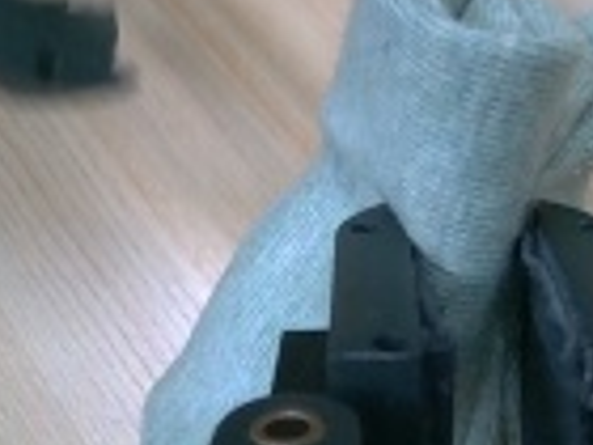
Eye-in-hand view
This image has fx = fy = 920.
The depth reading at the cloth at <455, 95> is 78 mm.
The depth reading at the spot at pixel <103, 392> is 168 mm.
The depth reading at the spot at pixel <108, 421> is 166 mm.
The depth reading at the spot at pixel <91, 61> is 117 mm.
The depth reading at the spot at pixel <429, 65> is 77 mm.
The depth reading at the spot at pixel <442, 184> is 83 mm.
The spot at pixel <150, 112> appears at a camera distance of 181 mm.
